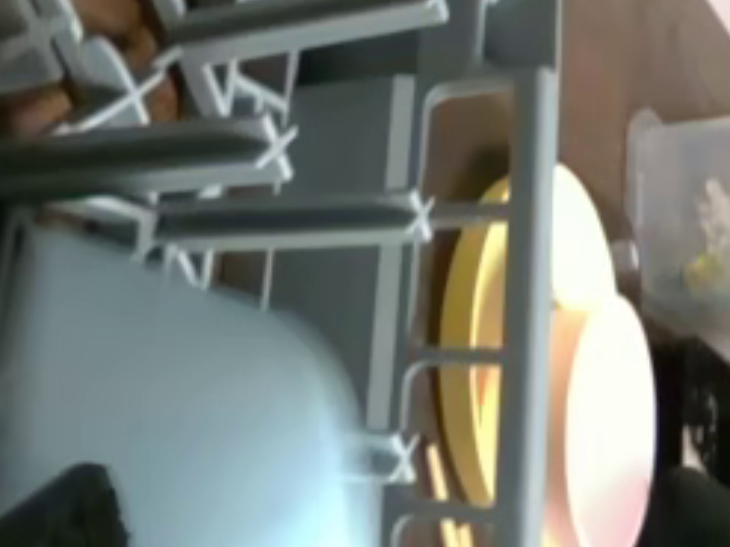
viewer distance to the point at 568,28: 56.0 cm
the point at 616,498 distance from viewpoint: 46.9 cm
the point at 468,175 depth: 43.4 cm
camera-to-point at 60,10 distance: 22.4 cm
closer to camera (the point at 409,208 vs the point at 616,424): the point at 409,208
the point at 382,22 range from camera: 22.9 cm
